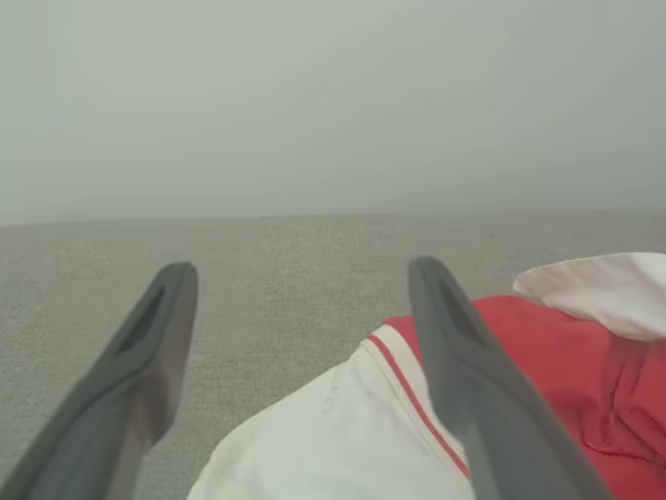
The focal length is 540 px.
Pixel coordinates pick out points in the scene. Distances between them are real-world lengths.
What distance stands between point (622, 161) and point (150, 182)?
571 mm

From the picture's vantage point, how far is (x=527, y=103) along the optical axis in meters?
0.61

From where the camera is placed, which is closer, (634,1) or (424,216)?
(424,216)

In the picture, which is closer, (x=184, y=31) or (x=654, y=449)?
(x=654, y=449)

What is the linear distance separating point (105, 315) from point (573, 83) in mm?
542

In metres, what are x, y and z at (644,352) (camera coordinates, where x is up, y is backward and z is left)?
(-0.047, -0.245, -0.142)

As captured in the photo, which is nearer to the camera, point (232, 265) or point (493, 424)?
point (493, 424)

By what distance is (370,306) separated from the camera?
0.34 meters

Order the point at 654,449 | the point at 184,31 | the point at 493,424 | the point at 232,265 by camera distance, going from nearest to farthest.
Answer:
the point at 493,424 < the point at 654,449 < the point at 232,265 < the point at 184,31

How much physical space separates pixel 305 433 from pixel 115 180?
1.625 feet

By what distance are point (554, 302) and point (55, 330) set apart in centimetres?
28.7

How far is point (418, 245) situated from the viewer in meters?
0.41

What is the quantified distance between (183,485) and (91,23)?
495mm

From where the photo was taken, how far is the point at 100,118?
1.952ft

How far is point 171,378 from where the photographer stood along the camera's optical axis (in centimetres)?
8.4

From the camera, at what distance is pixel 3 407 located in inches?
10.60

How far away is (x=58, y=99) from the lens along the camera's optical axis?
58.1 cm

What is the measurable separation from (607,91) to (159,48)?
500 millimetres

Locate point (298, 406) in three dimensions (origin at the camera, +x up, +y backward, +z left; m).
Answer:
(-0.073, -0.251, 0.016)

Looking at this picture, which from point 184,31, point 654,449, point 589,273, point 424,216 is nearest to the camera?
point 654,449

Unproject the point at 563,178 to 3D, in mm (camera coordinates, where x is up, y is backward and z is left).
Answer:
(88, -660, -283)

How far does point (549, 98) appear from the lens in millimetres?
609

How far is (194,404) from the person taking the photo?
0.883ft
